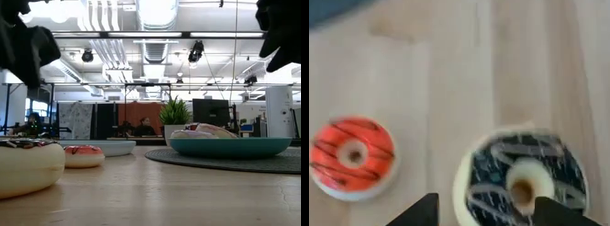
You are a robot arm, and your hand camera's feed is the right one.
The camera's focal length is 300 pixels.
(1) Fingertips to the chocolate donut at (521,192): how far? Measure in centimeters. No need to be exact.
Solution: 7cm from the fingertips.
